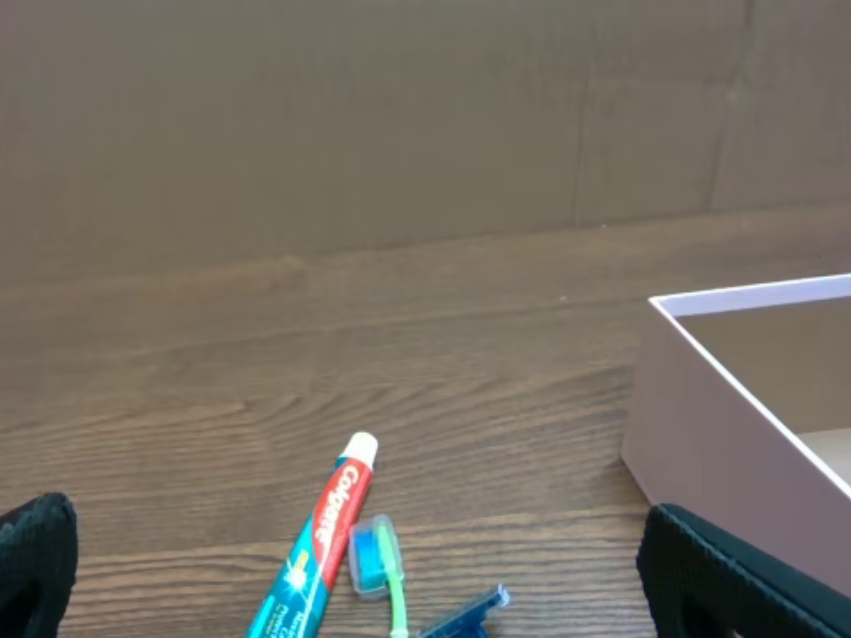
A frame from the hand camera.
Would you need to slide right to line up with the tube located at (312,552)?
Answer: Nope
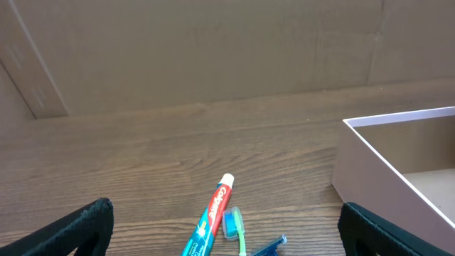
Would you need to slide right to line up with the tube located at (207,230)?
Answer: Nope
